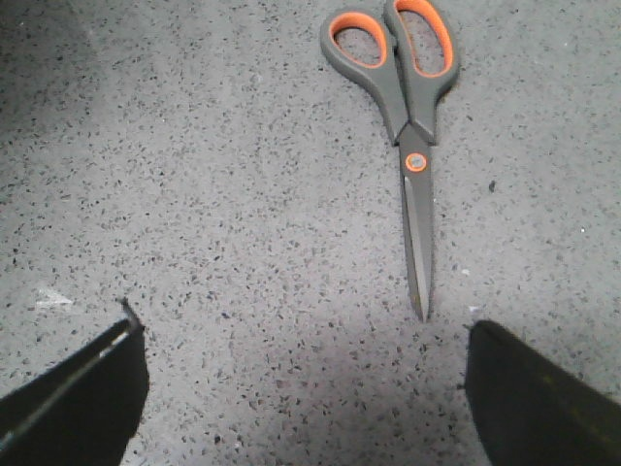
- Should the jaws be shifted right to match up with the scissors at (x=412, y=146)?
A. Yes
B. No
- A
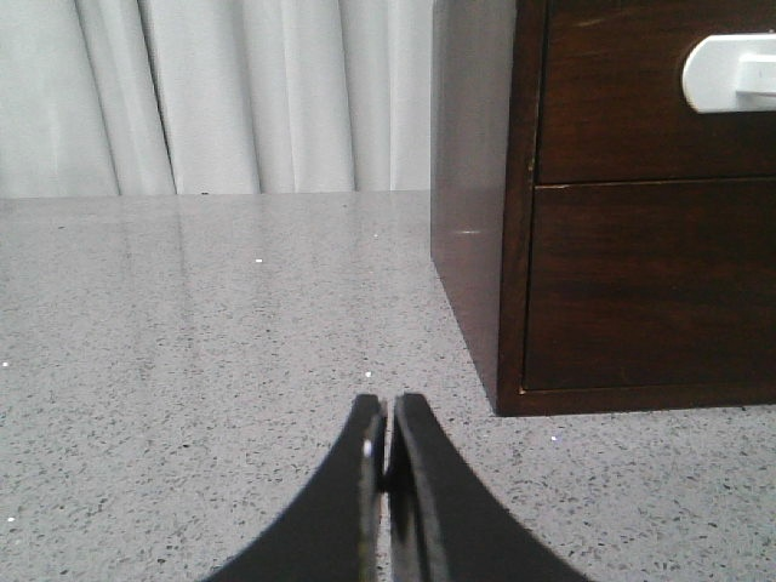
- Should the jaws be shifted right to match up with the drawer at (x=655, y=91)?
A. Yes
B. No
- A
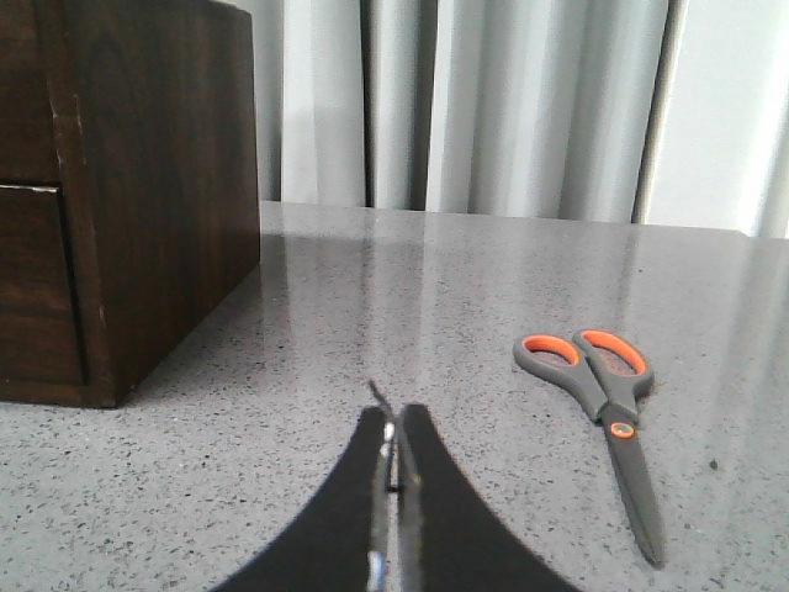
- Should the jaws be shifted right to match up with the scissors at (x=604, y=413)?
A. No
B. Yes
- B
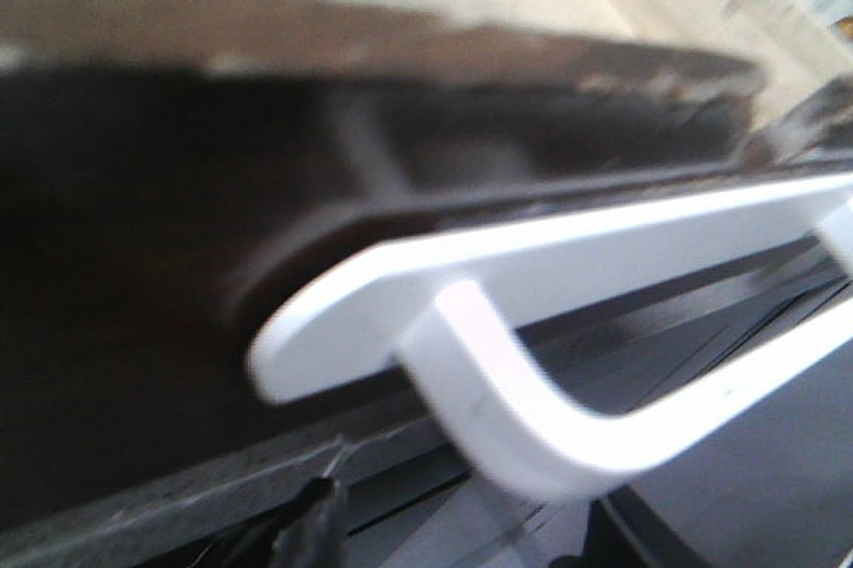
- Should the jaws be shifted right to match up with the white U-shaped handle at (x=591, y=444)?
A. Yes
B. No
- A
